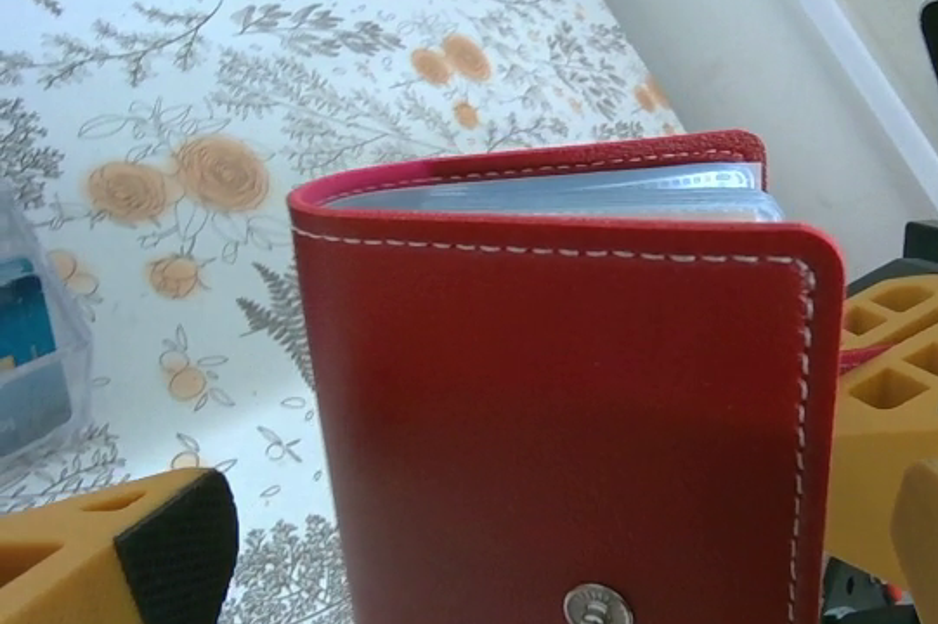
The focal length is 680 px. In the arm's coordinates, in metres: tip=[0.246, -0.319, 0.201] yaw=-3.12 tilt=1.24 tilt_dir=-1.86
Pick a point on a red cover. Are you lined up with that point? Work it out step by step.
Red cover: pixel (567, 401)
Going straight down, the gripper lands at: (561, 498)
Gap right in the picture ≈ -0.008 m
Gap up in the picture ≈ 0.008 m
Picture right, in the arm's axes = (cos(yaw), sin(yaw)) = (cos(-3.12), sin(-3.12)) = (-1.000, -0.022)
Picture up, in the arm's axes = (-sin(yaw), cos(yaw)) = (0.022, -1.000)
Move = gap right × picture right + gap up × picture up = -0.008 × (-1.000, -0.022) + 0.008 × (0.022, -1.000) = (0.008, -0.008) m
New position = tip + move = (0.246, -0.319) + (0.008, -0.008) = (0.254, -0.327) m
Length of the move = √(0.008² + (-0.008)²) = 0.011 m
Lined up (within 0.02 m)? 0.011 < 0.02, so yes
